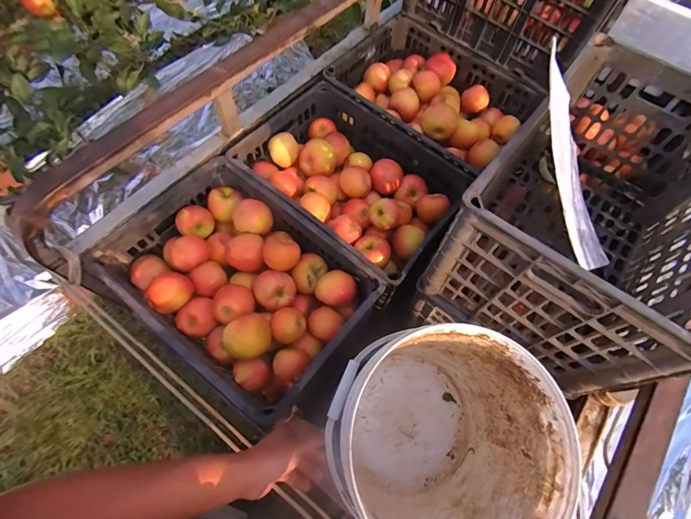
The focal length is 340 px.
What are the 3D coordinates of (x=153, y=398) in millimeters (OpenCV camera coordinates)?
(-719, 525, 1325)

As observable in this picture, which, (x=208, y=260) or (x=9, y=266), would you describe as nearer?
(x=208, y=260)

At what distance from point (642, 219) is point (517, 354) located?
629mm

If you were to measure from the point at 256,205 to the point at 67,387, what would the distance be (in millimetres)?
1180

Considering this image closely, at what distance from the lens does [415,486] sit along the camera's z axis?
21.97 inches

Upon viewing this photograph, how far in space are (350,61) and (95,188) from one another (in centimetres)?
132.3

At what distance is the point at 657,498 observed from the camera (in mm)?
1066

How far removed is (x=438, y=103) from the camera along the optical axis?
35.57 inches

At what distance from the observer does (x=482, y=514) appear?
1.395 feet

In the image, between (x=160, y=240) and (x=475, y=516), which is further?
(x=160, y=240)

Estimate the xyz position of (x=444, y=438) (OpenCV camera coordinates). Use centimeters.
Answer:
(17.6, 31.6, 58.9)

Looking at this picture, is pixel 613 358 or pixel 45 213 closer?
pixel 613 358

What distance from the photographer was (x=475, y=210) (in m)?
0.417

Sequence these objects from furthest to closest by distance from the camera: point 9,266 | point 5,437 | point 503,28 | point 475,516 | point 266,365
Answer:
point 9,266 → point 5,437 → point 503,28 → point 266,365 → point 475,516

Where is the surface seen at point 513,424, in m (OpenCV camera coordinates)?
(0.235, 0.229, 0.459)

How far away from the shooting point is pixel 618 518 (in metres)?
0.381

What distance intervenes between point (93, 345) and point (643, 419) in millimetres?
1670

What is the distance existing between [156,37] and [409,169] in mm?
888

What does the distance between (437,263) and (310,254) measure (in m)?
0.304

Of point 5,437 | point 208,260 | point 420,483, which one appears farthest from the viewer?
point 5,437

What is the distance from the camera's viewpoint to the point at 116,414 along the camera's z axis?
1.300 meters

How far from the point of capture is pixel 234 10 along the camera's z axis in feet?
4.045

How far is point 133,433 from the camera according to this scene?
4.191 ft
